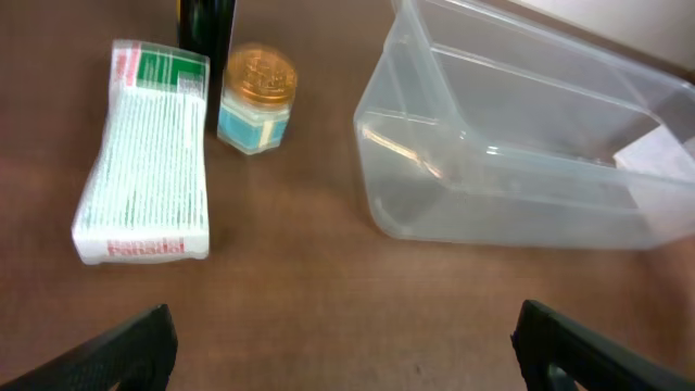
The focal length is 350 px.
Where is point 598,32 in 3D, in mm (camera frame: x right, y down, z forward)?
(495, -325, 689)

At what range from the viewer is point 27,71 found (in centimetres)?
19.8

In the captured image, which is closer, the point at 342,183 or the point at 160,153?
the point at 160,153

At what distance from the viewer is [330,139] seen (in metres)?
0.257

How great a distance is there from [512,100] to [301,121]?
0.177m

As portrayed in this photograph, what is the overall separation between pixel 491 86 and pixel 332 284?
19.9 cm

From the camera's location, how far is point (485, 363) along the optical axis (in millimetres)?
205

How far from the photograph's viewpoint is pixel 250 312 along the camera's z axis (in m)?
0.172

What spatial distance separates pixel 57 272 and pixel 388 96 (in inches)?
7.52

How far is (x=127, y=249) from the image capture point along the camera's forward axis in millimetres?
147

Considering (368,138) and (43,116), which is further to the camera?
(368,138)

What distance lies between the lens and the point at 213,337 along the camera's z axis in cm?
16.0

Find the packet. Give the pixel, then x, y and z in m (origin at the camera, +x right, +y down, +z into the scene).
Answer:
(147, 152), at (-0.092, -0.020, 0.161)

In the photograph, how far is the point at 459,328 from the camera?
21.1 centimetres

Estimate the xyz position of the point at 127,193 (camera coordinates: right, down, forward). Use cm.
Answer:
(-9.3, -0.1, 14.8)

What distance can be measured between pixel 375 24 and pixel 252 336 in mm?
336

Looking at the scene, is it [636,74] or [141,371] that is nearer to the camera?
[141,371]

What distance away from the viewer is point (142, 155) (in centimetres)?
15.9
